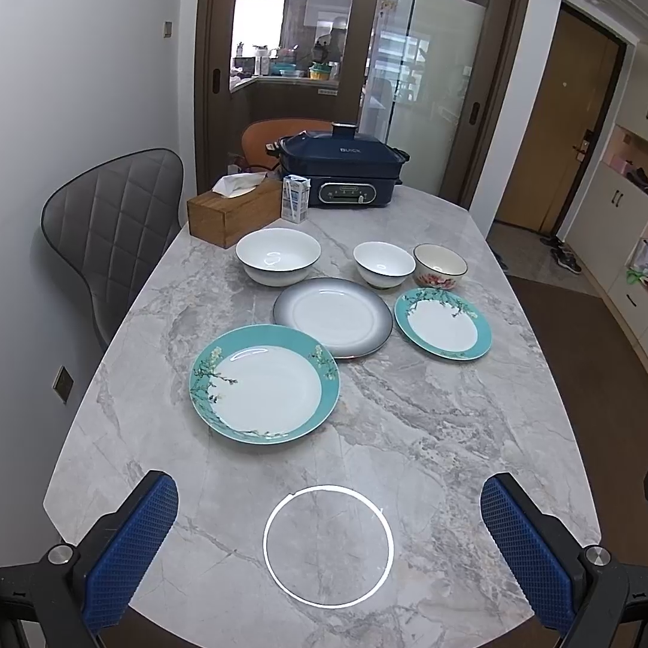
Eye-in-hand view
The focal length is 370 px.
(1) Would the wooden tissue box at pixel (x=221, y=221) sit on the right once the photo is rotated through 180 degrees?
Solution: Yes.
(2) After flipping this image so top swaps with bottom, is the wooden tissue box at pixel (x=221, y=221) on the left or right?
Solution: Left.
